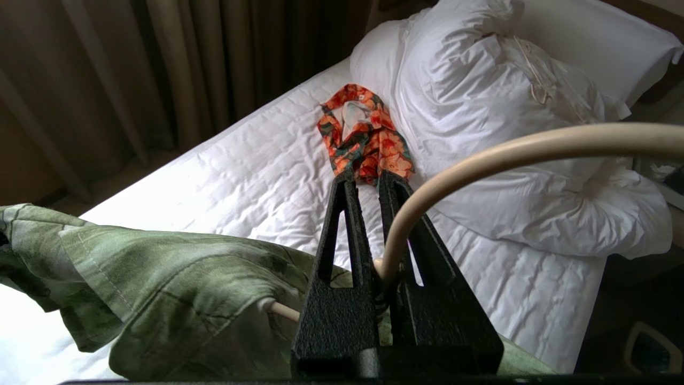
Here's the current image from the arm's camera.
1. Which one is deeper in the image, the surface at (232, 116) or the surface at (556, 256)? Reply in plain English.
The surface at (232, 116) is the farther one.
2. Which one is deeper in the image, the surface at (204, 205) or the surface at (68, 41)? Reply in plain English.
The surface at (68, 41) is the farther one.
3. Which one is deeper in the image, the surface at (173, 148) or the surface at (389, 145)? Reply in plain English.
The surface at (173, 148) is the farther one.
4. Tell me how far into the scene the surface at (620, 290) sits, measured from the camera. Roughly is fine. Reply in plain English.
Approximately 1.6m.
